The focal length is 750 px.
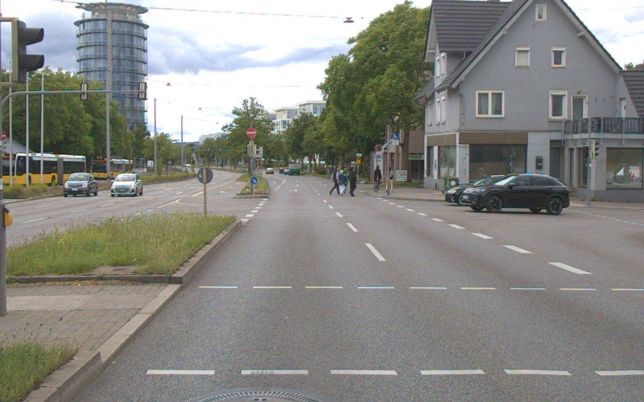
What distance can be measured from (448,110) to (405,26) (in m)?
16.1

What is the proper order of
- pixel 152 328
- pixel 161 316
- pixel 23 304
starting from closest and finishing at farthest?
1. pixel 152 328
2. pixel 161 316
3. pixel 23 304

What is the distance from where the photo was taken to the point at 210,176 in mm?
19637

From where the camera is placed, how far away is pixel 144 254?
438 inches

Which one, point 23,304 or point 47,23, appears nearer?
point 47,23

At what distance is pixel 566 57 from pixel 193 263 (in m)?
37.6

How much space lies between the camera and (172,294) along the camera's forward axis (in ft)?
29.3

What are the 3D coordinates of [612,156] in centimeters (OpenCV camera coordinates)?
(1727, -250, 4420)

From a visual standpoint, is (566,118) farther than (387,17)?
No

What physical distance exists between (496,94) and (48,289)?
38.0 meters

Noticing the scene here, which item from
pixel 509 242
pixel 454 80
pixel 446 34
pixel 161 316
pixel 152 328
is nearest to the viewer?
pixel 152 328

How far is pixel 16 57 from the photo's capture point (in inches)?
292

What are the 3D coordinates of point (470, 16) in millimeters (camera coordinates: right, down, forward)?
(9626, -11432, 47971)

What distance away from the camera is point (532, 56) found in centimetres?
4375

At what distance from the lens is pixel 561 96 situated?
43992mm

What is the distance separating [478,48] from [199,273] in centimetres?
3723

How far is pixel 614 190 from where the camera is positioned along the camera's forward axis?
40.1 m

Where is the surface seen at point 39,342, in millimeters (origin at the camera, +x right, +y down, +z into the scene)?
(-2422, 1154, 6429)

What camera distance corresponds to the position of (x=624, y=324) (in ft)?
25.5

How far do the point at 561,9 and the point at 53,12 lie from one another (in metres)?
40.7

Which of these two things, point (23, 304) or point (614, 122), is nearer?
point (23, 304)

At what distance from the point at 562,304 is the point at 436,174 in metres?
42.5

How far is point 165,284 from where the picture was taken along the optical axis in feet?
31.6
